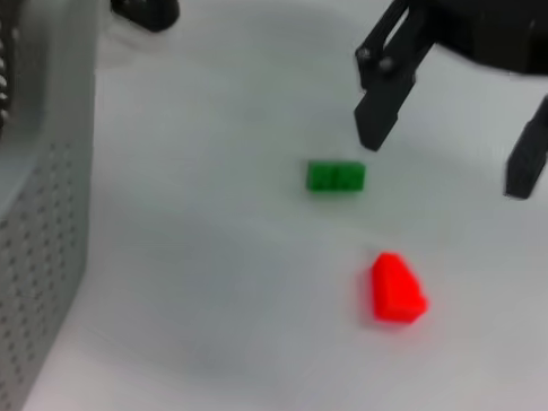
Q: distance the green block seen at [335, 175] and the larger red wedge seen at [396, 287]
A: 0.075 meters
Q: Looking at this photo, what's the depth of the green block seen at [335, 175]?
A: 0.384 meters
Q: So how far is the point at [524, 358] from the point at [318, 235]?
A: 0.119 meters
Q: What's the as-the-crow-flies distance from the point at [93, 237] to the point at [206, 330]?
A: 0.074 meters
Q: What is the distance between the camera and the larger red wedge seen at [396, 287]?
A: 0.343 meters
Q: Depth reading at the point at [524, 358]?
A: 0.351 meters
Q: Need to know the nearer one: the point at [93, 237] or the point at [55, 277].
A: the point at [55, 277]
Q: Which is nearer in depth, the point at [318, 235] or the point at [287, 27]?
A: the point at [318, 235]
